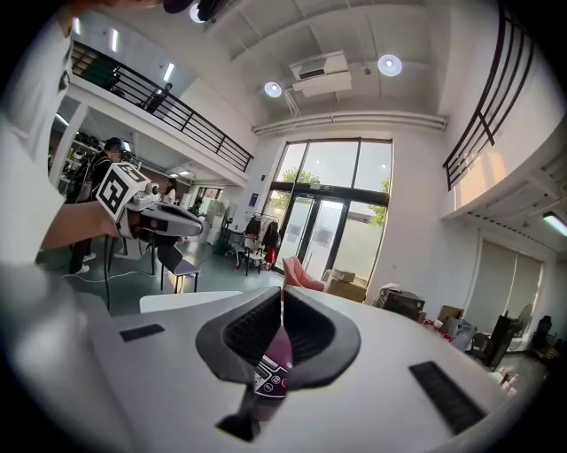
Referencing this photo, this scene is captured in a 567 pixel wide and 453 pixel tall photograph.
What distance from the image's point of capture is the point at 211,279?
89.42 inches

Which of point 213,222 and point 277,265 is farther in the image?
point 213,222

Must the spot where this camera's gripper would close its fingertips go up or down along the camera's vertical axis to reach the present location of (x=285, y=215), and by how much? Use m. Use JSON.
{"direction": "up", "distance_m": 0.235}

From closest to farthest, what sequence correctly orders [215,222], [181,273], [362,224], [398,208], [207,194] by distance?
[181,273] → [398,208] → [362,224] → [215,222] → [207,194]

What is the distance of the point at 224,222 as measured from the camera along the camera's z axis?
401.3 centimetres

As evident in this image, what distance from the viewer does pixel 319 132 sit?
12.377 ft

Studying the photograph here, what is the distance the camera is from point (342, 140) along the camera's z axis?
144.23 inches

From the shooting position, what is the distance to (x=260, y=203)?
14.429ft

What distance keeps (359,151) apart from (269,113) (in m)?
4.112

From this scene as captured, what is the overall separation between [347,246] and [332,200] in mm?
1262

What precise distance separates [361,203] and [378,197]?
0.429 metres

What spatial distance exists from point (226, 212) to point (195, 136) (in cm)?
256.0

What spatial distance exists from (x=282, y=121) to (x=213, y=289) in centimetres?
519.7

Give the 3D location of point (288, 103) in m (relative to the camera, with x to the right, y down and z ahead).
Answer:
(0.128, -4.063, 3.758)

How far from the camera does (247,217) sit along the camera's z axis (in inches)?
175.02

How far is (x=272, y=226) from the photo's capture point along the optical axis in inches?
143.52

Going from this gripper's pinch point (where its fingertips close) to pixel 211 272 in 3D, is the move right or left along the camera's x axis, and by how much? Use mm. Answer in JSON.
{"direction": "left", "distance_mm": 1543}

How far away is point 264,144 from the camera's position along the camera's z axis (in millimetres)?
4868

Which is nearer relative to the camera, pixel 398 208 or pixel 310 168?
pixel 398 208

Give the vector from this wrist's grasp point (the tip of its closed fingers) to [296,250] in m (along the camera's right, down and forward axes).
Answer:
(0.333, 0.766, 3.570)

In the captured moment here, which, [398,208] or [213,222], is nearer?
[398,208]

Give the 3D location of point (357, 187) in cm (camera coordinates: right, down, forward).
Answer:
(189.1, -89.4, 318.7)

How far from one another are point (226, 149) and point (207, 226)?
289.1 cm

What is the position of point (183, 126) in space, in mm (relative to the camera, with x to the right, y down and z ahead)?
(-2832, -2662, 2771)

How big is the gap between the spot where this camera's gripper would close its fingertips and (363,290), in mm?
2099

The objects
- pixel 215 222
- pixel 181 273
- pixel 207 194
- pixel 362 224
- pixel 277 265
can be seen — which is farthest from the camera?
pixel 207 194

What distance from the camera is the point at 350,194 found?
3204 millimetres
